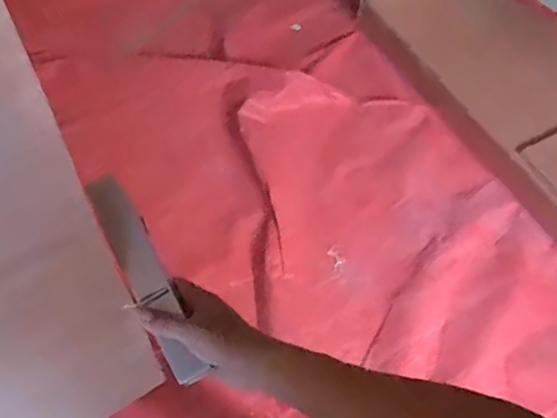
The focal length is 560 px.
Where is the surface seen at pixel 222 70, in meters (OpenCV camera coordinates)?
(-0.156, -0.385, 1.559)

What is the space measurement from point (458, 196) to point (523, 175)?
0.17 meters

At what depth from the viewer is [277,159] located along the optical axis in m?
1.52

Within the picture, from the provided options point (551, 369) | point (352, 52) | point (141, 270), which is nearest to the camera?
point (141, 270)

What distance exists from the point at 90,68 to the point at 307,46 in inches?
25.40

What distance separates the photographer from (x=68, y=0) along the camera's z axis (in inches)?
56.92

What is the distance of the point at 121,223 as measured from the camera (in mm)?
541

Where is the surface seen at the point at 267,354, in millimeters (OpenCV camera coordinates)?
(-10, 128, 495)

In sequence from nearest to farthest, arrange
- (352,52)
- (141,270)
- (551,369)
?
(141,270) < (551,369) < (352,52)

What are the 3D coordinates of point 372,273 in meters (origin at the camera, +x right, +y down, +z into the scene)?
(0.247, 0.170, 1.473)

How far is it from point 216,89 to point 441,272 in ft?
2.59

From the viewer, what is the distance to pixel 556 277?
146.7 cm

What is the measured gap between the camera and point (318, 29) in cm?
171.5

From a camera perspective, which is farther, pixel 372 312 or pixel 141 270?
pixel 372 312

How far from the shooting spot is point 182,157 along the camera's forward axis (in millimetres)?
1551

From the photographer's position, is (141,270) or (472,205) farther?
(472,205)

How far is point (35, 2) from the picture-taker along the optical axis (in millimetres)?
1427

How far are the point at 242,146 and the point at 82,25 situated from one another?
0.53 m

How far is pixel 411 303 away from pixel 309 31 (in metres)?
0.87

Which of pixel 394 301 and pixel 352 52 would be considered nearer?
pixel 394 301

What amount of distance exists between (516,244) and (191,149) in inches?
36.17

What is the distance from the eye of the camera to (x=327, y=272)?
1.48m

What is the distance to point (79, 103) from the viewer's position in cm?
150.5
